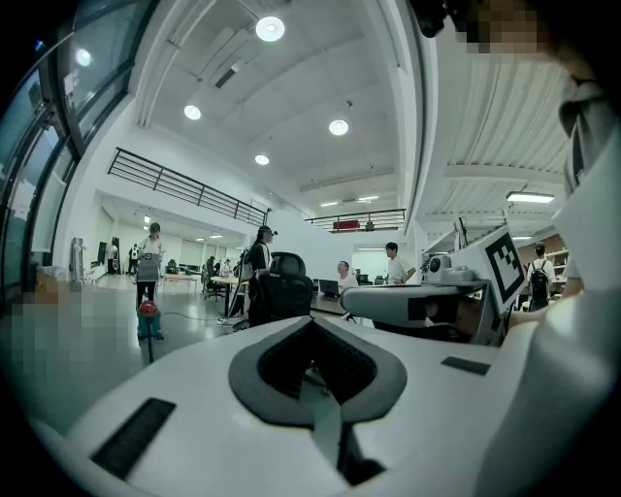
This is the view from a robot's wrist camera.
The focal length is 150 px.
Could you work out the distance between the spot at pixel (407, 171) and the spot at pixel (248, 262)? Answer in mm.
Around 5778 mm, point to point.
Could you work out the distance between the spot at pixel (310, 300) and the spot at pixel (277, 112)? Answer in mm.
Around 5833 mm, point to point.
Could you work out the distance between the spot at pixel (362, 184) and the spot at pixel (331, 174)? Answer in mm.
Around 1896 mm, point to point.
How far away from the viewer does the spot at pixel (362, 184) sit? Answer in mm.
Maybe 7476 mm.
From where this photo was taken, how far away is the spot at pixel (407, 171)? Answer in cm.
I'd say 438.7 cm.
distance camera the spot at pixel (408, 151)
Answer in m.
3.499 m or so.
